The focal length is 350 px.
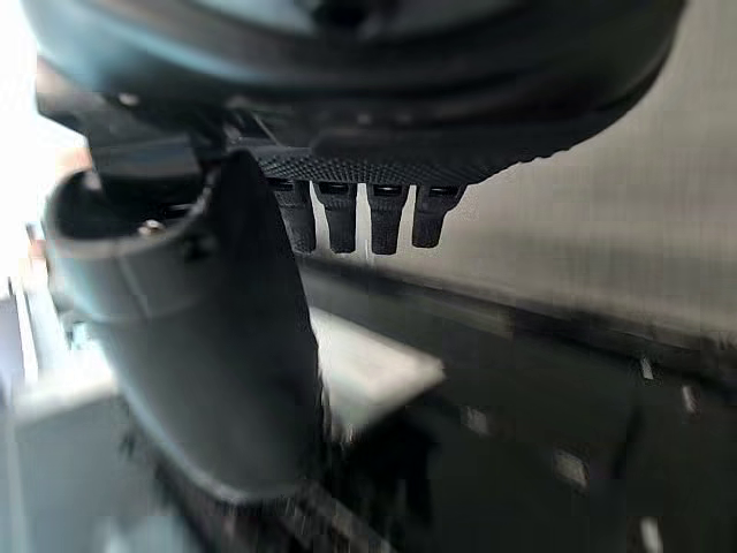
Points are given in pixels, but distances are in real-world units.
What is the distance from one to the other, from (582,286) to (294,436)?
1.980 ft

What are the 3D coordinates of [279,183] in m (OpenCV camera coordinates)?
(-0.027, -0.028, 0.100)

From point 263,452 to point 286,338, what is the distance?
1.22 inches

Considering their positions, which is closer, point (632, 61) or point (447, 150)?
point (632, 61)

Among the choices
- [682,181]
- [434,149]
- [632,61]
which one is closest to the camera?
[632,61]

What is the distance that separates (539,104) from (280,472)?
9.1 cm

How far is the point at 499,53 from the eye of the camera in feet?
0.14

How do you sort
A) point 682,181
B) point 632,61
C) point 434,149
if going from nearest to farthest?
point 632,61
point 434,149
point 682,181

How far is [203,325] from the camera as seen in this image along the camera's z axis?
57 millimetres

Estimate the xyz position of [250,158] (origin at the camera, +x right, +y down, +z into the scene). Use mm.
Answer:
(-22, -21, 61)

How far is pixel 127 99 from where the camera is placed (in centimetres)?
4.7

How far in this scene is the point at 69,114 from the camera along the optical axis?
0.152 ft

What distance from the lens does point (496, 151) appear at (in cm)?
6.0

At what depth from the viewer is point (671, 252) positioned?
48.0cm

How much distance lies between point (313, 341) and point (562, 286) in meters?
0.60

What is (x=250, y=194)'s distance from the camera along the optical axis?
0.06 metres

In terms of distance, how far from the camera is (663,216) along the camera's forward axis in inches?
18.72

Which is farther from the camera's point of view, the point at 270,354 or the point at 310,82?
the point at 270,354

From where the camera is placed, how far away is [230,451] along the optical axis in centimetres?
7.6

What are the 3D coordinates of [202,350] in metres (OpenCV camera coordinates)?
(-0.029, 0.012, 0.059)

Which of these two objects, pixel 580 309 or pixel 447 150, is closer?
pixel 447 150

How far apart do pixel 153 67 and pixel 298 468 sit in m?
0.09

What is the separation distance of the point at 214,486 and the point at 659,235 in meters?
0.61
